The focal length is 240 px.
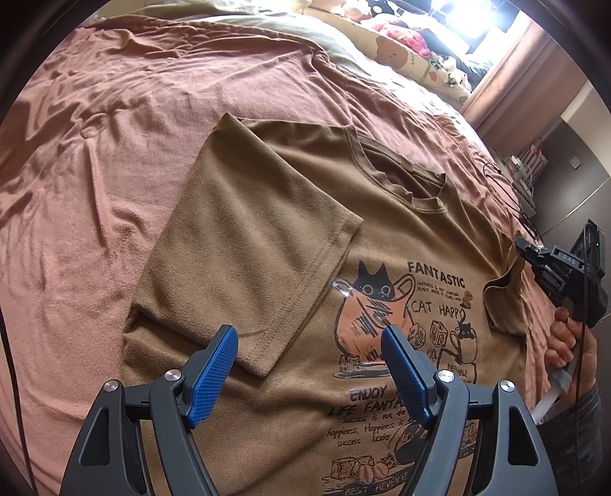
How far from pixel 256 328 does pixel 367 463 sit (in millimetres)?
146

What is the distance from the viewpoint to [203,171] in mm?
198

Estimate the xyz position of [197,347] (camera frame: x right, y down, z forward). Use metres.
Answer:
(-0.075, 0.057, 0.143)

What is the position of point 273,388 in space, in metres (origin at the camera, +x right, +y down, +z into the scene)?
(-0.023, 0.084, 0.145)

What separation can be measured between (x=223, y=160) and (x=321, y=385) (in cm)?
22.4

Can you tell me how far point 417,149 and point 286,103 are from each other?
0.250 meters

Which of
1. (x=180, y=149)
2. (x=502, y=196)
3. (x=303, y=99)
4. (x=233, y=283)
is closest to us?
(x=233, y=283)

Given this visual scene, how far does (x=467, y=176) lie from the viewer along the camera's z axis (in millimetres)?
369

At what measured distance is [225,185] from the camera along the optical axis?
0.672 feet

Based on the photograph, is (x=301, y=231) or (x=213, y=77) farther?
(x=213, y=77)

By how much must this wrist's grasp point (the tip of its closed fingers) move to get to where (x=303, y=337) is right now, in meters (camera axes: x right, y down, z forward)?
(-0.002, 0.021, 0.044)

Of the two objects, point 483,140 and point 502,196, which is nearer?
point 502,196

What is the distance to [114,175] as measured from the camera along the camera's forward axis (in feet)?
0.578

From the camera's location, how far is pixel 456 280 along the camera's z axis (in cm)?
26.9

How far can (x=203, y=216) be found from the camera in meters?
0.185

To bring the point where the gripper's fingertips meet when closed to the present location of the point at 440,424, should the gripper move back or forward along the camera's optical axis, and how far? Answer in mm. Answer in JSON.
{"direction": "back", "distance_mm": 82}

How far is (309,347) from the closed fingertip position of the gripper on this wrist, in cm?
5.0

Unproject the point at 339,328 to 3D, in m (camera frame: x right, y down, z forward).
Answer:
(0.027, 0.051, 0.185)

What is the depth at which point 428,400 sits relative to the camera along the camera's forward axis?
0.063 m

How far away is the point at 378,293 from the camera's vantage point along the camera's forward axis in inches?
8.55

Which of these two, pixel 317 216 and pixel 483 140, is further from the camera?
pixel 483 140

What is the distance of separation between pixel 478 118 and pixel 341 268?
1515mm

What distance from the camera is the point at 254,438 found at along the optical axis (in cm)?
12.3

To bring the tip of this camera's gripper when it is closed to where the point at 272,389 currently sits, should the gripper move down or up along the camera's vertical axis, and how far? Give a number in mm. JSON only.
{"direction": "down", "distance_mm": 50}

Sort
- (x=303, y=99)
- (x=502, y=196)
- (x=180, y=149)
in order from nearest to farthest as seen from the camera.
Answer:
(x=180, y=149), (x=303, y=99), (x=502, y=196)

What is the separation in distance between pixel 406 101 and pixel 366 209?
1.926ft

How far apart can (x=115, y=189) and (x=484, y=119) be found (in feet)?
5.550
